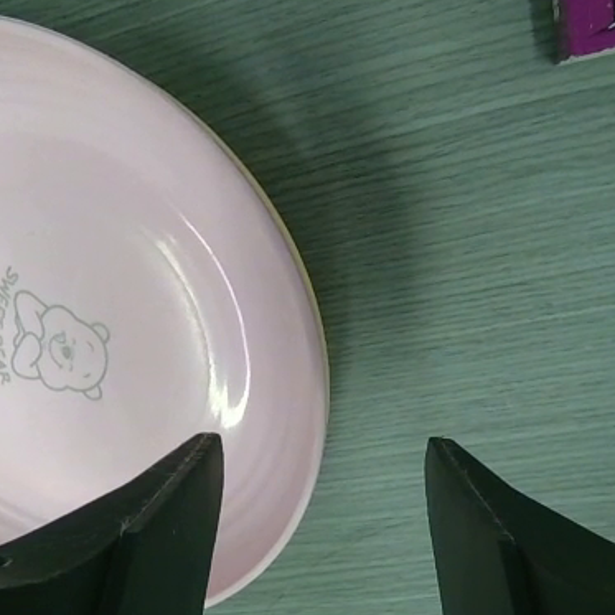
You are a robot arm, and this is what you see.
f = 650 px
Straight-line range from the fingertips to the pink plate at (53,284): 11.7 centimeters.
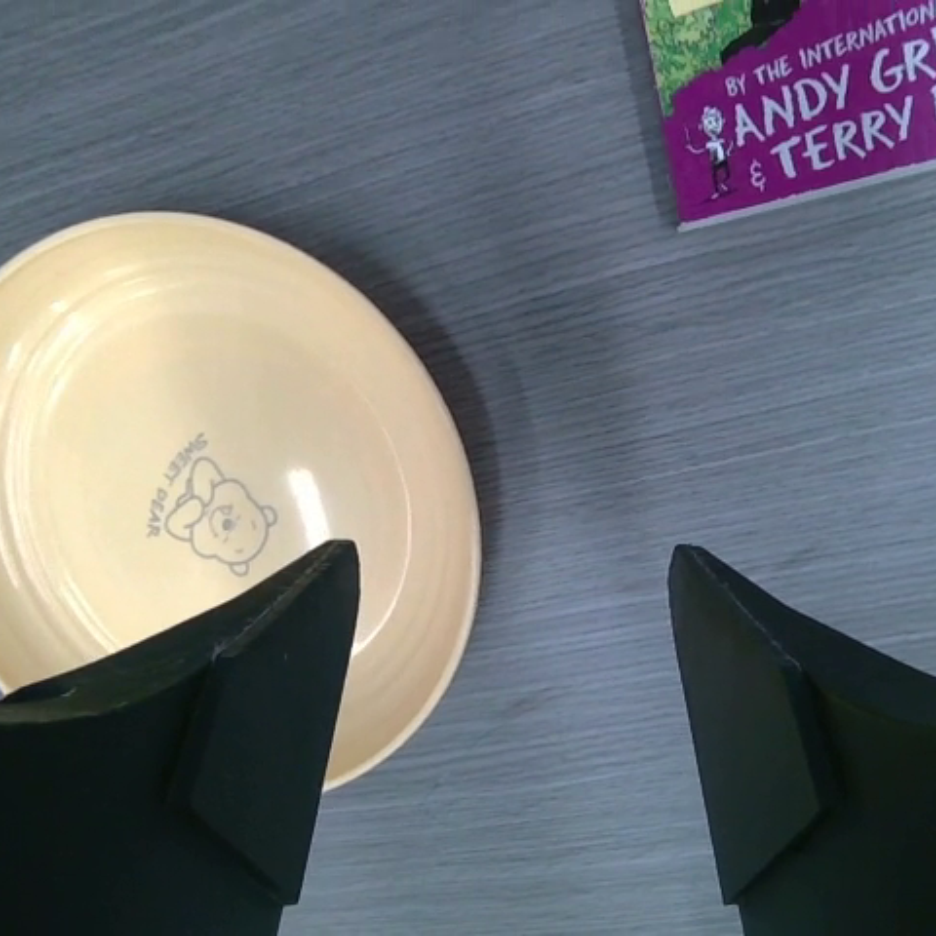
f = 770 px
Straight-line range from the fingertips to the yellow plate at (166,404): 15.9 centimeters.
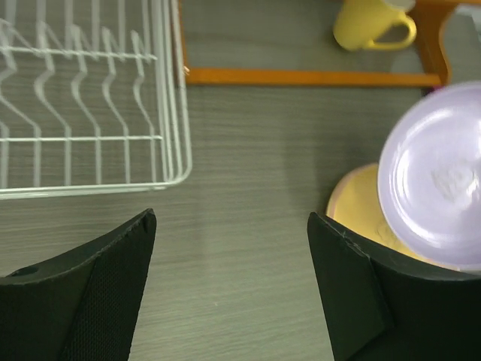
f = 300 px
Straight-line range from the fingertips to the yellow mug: 41.6 centimeters.
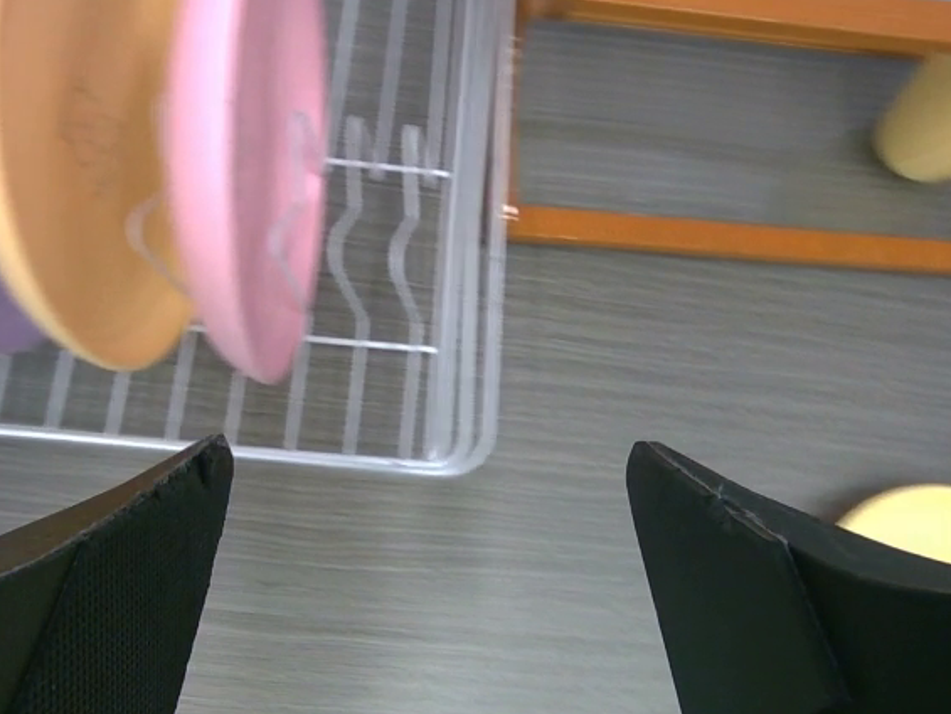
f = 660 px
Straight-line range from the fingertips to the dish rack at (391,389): 22.8 centimeters.
